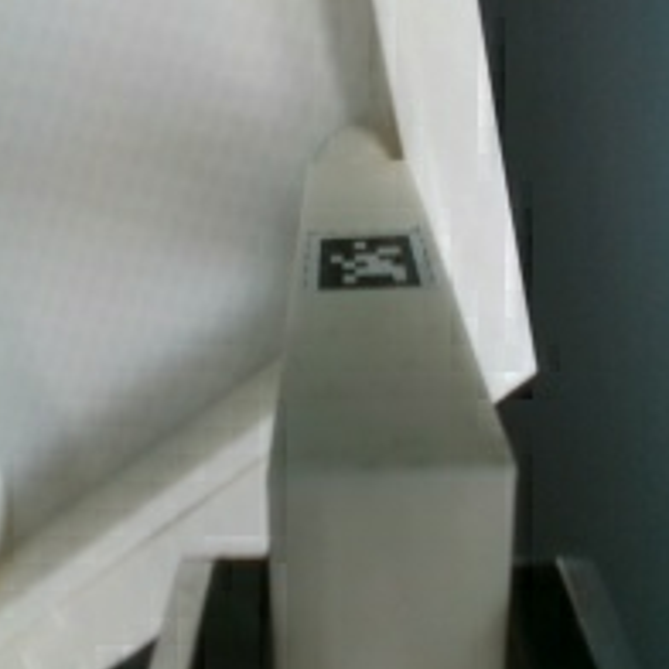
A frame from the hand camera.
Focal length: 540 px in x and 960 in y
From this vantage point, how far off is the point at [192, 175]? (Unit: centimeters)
18.7 centimeters or so.
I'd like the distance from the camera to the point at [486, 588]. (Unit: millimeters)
Estimated at 69 millimeters.
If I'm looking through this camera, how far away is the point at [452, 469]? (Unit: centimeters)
The depth is 6.6 centimeters.
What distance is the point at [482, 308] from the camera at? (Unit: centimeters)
17.2 centimeters, roughly.
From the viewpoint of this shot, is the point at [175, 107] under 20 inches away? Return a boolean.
true
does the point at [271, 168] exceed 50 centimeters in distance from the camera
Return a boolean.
false
